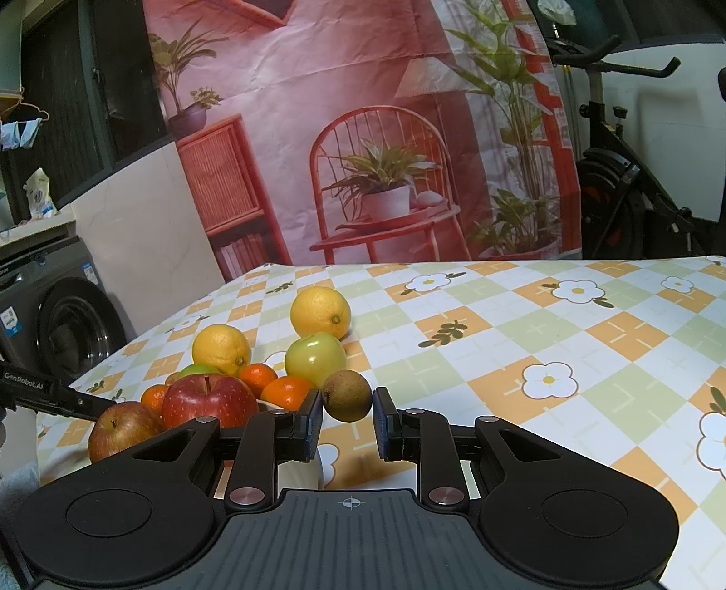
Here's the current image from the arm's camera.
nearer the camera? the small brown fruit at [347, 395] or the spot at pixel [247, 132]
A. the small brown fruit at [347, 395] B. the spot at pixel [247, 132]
A
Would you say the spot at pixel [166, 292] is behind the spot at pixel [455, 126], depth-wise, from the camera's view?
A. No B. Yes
B
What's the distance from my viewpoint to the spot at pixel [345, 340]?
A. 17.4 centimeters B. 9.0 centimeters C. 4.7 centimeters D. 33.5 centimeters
D
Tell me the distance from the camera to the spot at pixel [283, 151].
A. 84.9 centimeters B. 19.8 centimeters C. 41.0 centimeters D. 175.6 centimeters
A
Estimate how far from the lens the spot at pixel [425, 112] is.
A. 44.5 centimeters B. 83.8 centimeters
B
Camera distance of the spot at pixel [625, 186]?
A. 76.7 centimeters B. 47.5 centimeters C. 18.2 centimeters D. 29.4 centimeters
A
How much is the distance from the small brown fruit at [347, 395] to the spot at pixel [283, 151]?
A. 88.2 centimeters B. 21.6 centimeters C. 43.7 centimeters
A
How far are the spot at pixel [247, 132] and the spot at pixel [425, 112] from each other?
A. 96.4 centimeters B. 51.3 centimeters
B
